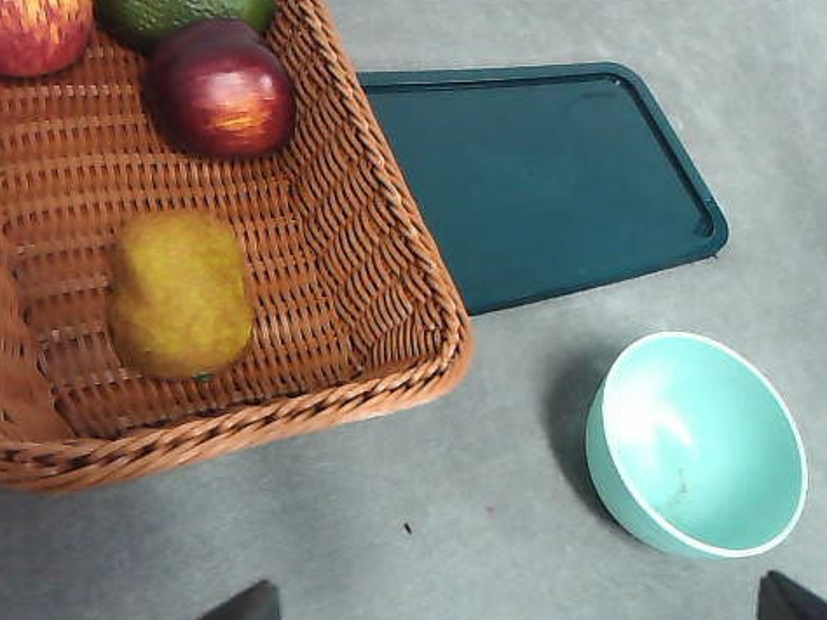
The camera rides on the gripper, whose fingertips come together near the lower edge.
**What is the two-direction offset between the gripper axis and the wicker basket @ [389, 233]?
A. 6.3 cm left, then 1.9 cm up
B. 6.3 cm right, then 1.9 cm up**
A. 6.3 cm left, then 1.9 cm up

**Distance from the jaw tips to the wicker basket along the approach axis?
A. 3.3 cm
B. 13.3 cm
C. 26.7 cm
D. 6.7 cm**
C. 26.7 cm

**is the yellowish fruit left of the jaws
A. Yes
B. No**
A. Yes

**Robot, how far forward along the approach axis is the yellowish fruit from your fingertips?
A. 19.7 cm
B. 34.4 cm
C. 60.1 cm
D. 105.0 cm**
A. 19.7 cm

